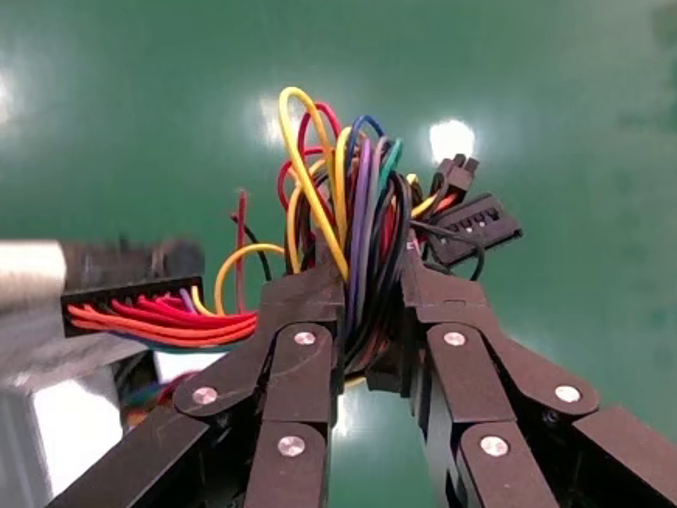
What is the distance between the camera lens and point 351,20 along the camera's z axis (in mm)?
1829

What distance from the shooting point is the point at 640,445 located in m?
0.091

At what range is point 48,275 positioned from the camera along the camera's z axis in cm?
31.2

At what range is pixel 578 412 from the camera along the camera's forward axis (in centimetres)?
9.8
